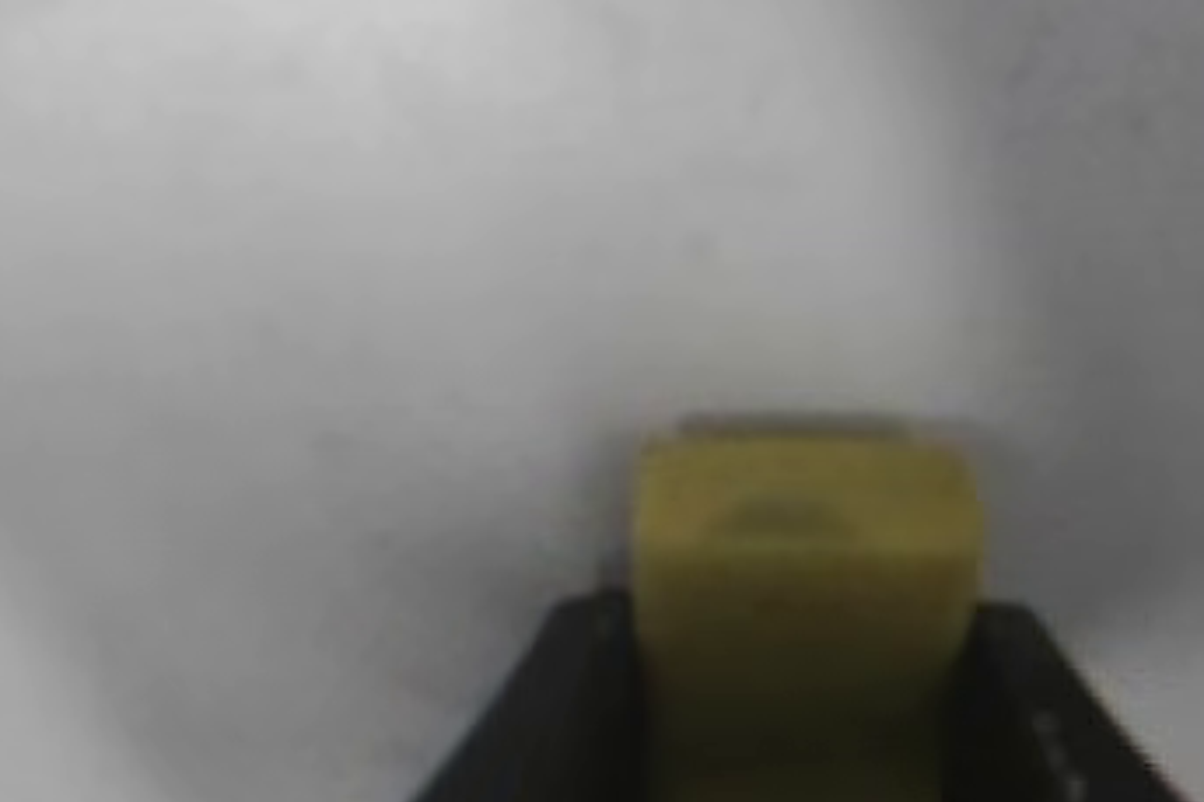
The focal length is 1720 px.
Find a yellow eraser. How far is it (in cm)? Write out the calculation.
Location: (785, 565)
Edge pixels: (645, 684), (943, 684)
Size in pixels = 943 − 645 = 298 px
Physical size ≈ 1.9 cm
Depth = focal length × physical size ÷ size in pixels = 1720 × 1.9 ÷ 298 = 11.0 cm
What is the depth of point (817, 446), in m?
0.11
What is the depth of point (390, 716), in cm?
12.9
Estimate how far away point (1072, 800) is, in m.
0.09
